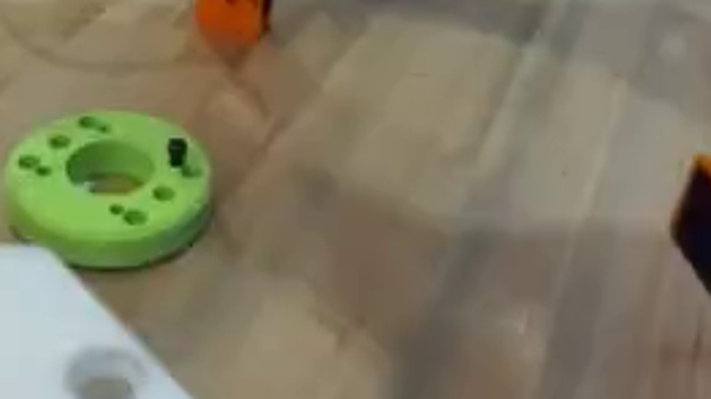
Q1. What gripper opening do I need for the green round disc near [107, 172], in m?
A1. 0.084

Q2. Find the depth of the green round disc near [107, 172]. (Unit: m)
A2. 0.442

